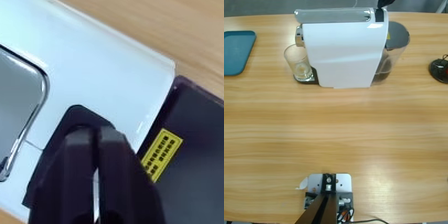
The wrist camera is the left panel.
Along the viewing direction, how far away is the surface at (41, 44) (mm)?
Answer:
126 mm.
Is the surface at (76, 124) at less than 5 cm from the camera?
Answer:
No.
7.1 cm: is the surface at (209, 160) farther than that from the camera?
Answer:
Yes.
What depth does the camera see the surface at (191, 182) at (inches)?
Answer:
7 in.
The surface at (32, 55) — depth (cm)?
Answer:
12 cm.
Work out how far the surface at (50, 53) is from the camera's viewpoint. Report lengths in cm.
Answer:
13 cm.
